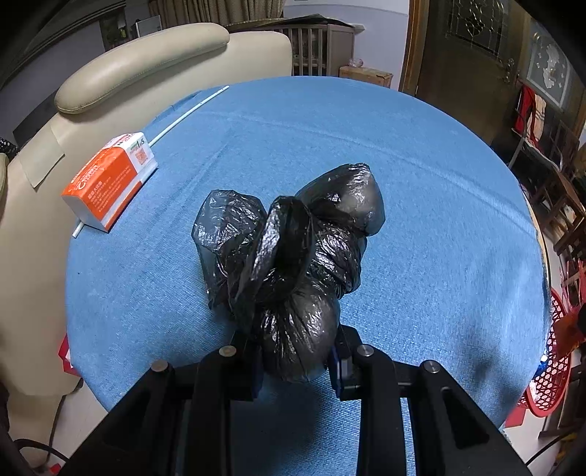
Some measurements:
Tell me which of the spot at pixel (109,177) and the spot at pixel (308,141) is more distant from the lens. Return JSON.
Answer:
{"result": "spot at pixel (308,141)"}
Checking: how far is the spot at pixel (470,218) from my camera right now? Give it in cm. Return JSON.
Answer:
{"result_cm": 20.6}
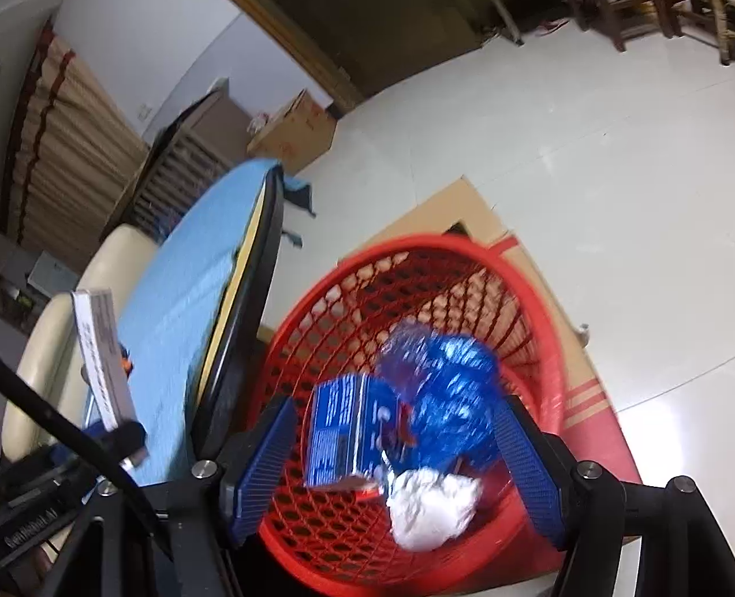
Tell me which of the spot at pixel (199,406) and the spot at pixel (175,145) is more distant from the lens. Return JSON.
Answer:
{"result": "spot at pixel (175,145)"}
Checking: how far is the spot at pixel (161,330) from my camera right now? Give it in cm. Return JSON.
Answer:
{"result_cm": 42.7}
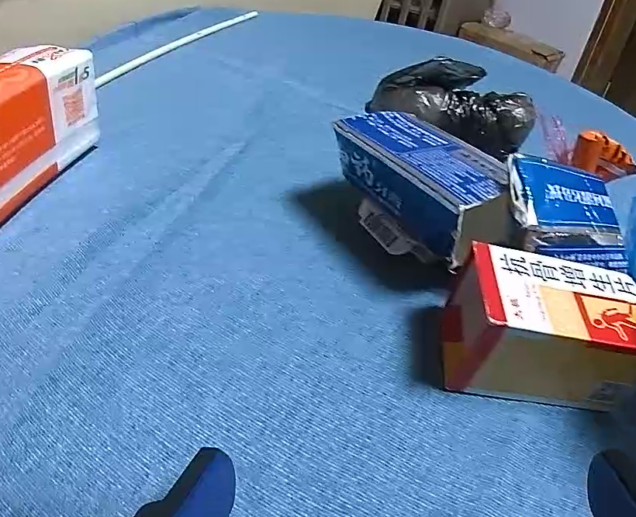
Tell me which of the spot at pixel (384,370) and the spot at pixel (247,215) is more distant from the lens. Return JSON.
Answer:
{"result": "spot at pixel (247,215)"}
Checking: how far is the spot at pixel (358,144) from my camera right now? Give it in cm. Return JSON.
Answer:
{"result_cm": 22.3}
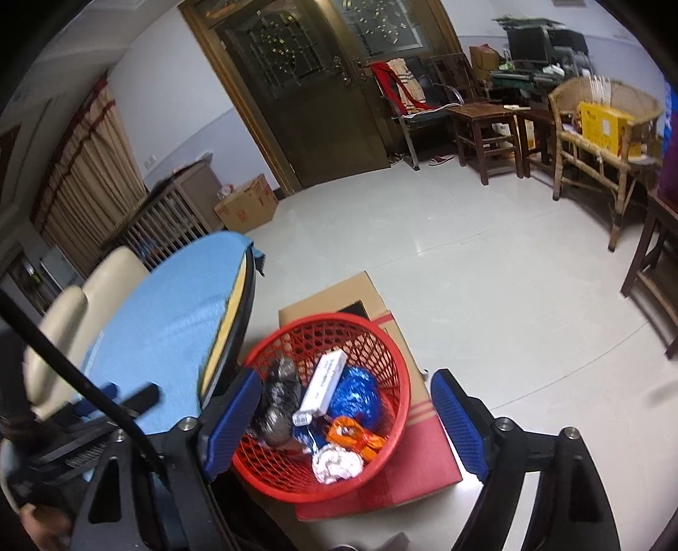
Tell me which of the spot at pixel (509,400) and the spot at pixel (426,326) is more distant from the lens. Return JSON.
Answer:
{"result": "spot at pixel (426,326)"}
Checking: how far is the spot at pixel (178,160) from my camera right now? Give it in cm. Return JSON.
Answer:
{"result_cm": 206.3}
